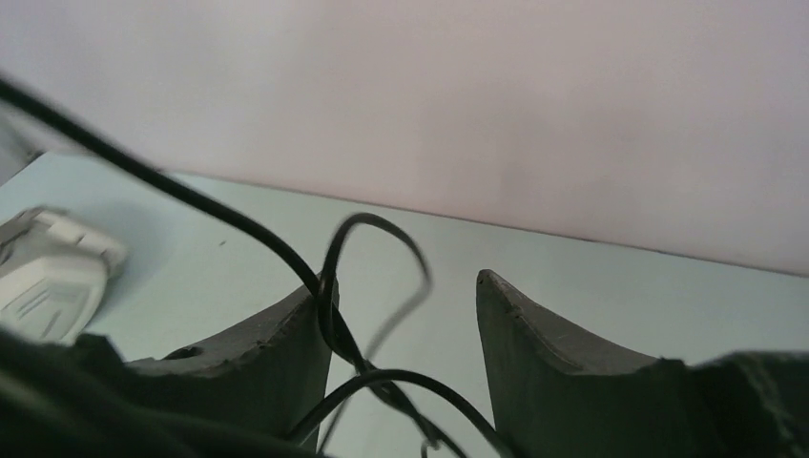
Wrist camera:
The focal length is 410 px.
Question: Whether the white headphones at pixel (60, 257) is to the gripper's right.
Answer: nope

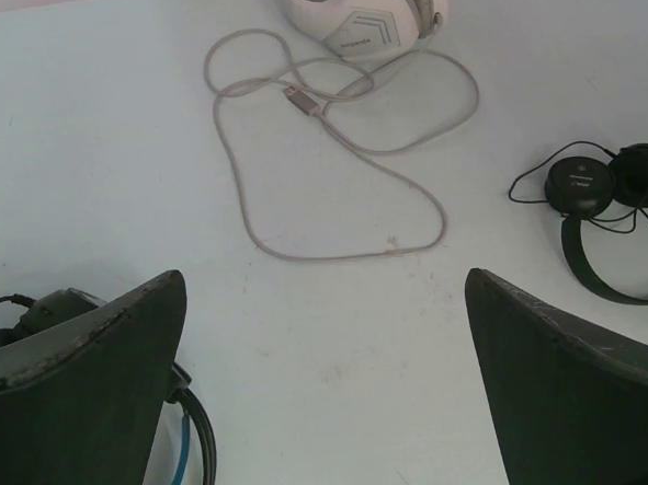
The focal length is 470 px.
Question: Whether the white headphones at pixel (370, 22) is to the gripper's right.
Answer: yep

